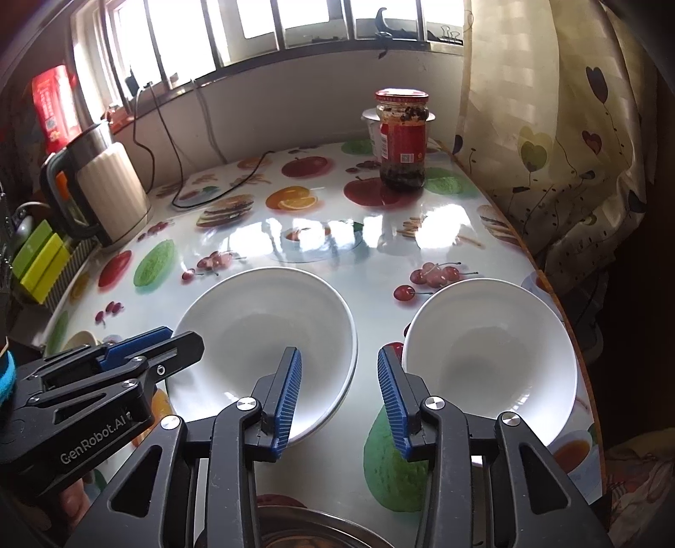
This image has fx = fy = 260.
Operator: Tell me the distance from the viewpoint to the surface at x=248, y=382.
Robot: 15.0 cm
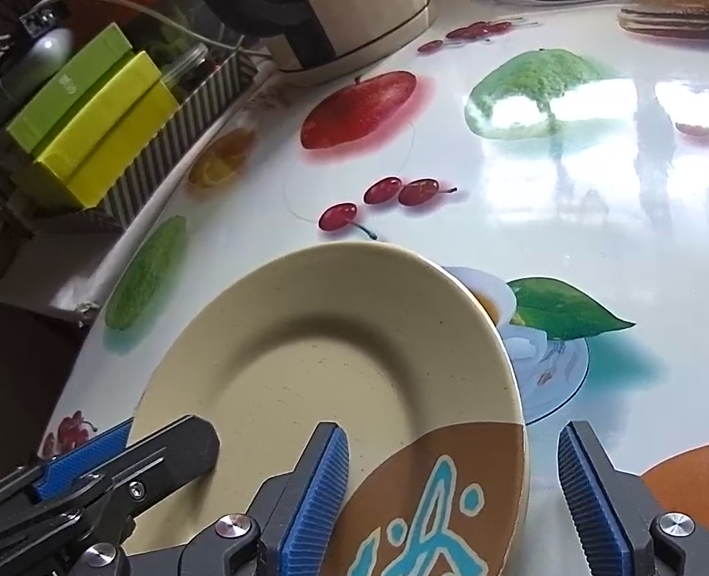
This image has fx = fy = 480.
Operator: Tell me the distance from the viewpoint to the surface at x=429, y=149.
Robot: 23.1 cm
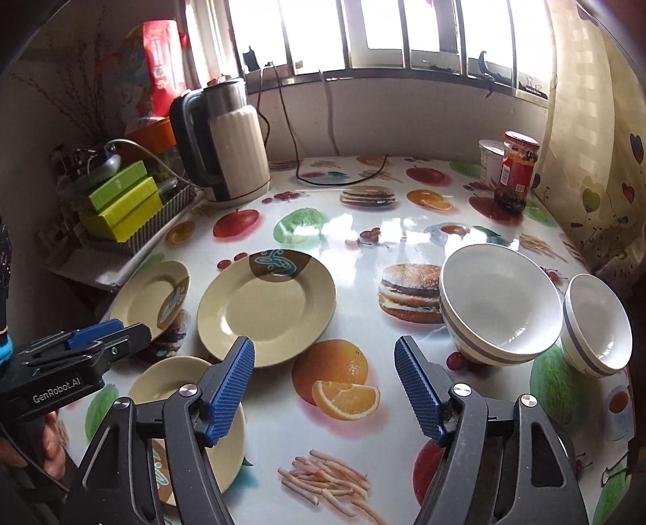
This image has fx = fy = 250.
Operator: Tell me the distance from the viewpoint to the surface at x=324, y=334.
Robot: 22.9 cm
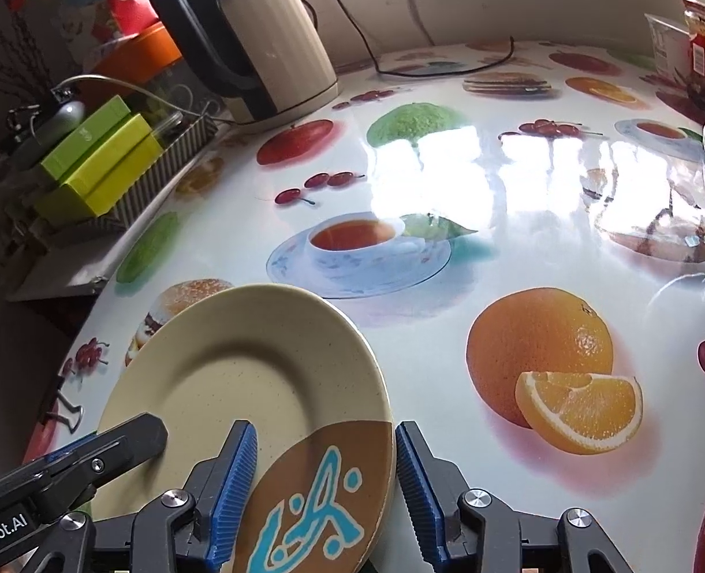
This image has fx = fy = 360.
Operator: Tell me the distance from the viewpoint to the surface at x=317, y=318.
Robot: 12.9 cm
